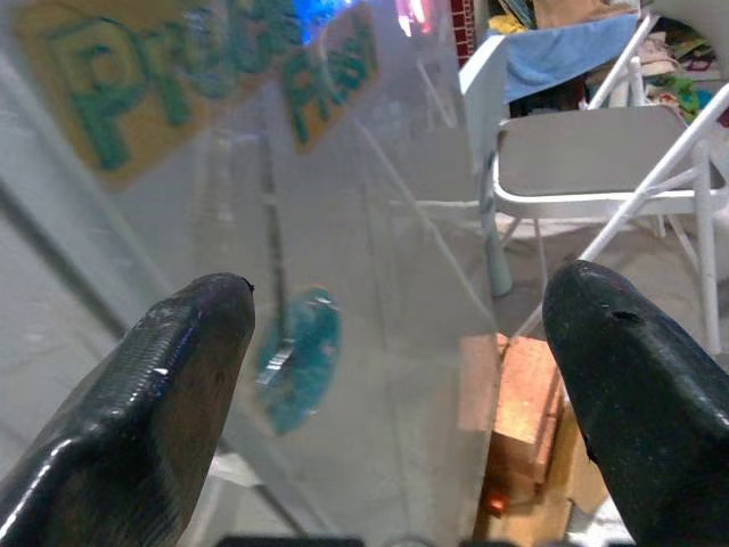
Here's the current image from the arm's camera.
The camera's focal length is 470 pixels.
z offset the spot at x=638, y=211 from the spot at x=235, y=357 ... 67 cm
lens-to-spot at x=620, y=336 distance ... 7 cm
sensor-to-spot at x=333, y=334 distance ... 25 cm
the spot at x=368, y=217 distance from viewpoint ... 30 cm
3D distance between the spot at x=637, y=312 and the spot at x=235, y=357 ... 7 cm
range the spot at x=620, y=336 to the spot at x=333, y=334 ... 19 cm
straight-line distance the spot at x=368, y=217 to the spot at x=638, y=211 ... 64 cm
